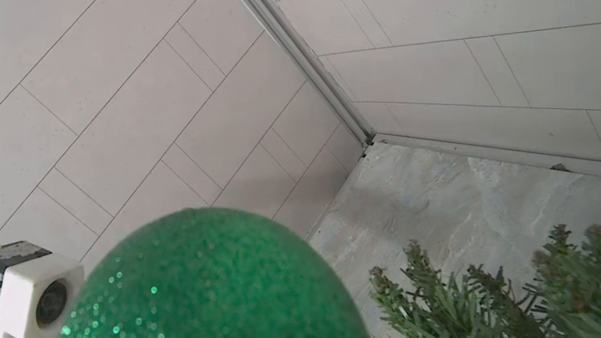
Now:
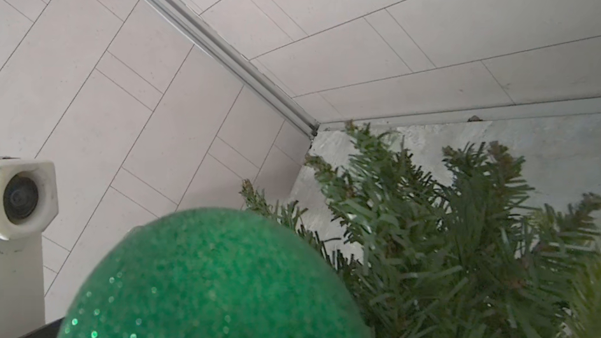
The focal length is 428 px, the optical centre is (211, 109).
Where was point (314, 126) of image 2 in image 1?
[370, 134]
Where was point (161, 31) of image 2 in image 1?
[233, 11]
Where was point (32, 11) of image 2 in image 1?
out of view
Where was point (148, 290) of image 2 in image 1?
on the gripper
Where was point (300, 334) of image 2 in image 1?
on the gripper
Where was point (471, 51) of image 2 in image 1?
[579, 99]
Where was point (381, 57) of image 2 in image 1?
[469, 83]
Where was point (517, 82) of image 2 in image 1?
out of view
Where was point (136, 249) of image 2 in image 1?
on the gripper
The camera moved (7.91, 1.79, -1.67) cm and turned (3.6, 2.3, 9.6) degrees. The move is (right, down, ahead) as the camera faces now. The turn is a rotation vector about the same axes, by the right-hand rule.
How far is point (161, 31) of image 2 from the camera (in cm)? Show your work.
In image 1: (233, 11)
Lens distortion: small, but non-square pixels can throw off triangulation
Depth ≈ 80.6 cm
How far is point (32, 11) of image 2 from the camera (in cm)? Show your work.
In image 1: out of view, so can't triangulate
Depth ≈ 71.9 cm
